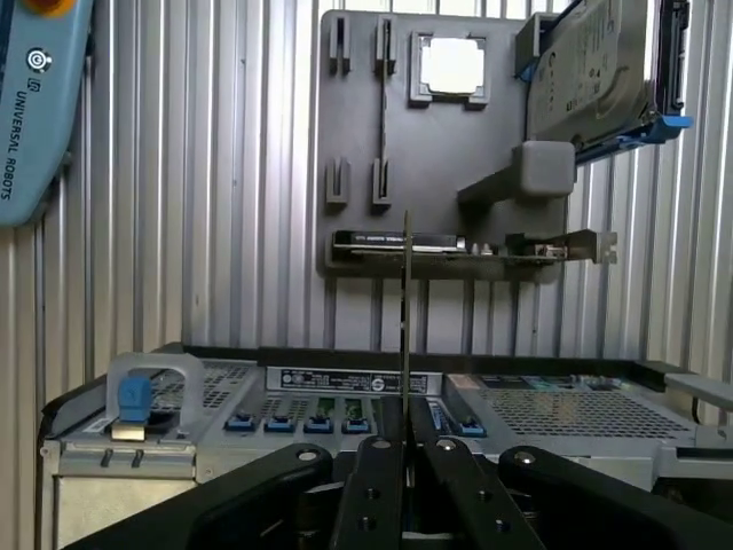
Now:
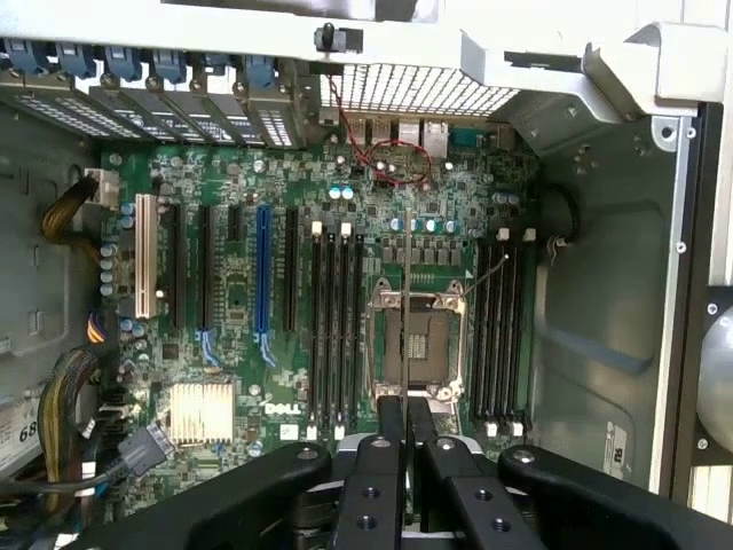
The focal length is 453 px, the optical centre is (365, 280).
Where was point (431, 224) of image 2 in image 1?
hidden
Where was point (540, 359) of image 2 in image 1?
out of view
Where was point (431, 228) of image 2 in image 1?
hidden
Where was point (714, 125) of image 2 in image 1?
out of view
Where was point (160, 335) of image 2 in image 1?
out of view
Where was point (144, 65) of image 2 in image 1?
hidden
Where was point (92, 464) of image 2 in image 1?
out of view
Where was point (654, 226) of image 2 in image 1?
out of view
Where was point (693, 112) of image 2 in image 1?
out of view
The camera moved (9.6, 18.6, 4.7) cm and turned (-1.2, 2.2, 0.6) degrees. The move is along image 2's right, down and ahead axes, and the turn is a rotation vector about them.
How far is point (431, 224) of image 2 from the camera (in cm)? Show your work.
Same point in image 1: hidden, so can't triangulate
Estimated depth ≈ 33.3 cm
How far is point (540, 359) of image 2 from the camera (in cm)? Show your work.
Same point in image 1: out of view, so can't triangulate
Estimated depth ≈ 34.7 cm
